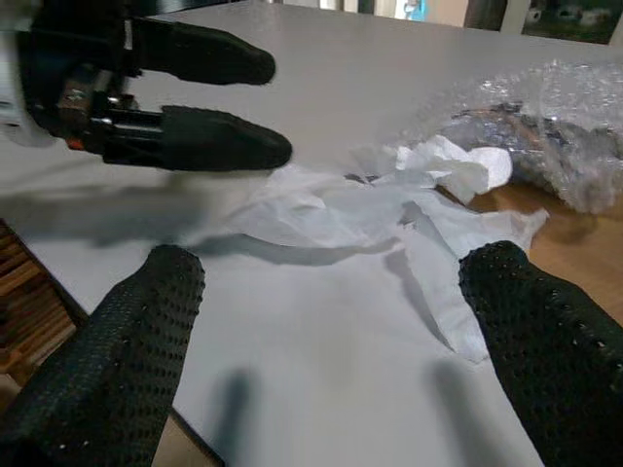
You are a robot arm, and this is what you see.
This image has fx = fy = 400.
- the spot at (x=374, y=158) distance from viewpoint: 28 centimetres
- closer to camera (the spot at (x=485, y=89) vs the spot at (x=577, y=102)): the spot at (x=577, y=102)
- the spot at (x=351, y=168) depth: 27 centimetres
